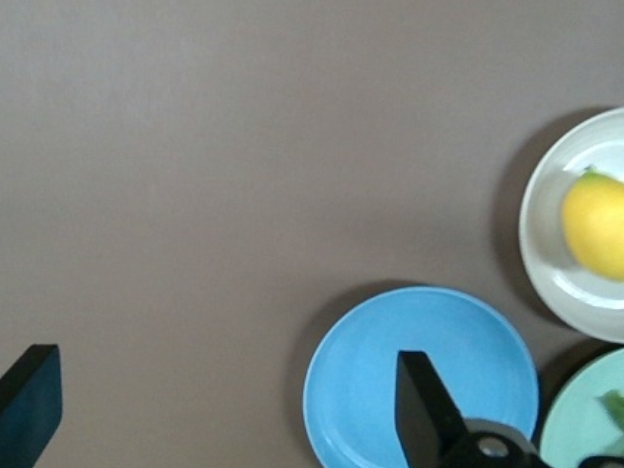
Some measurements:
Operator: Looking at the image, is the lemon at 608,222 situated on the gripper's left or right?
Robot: right
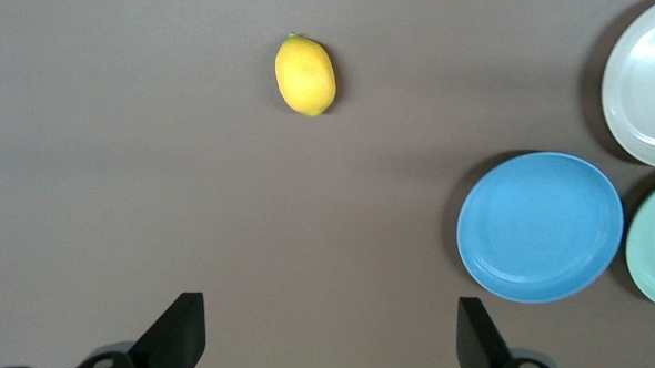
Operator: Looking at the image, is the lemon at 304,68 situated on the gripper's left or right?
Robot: left
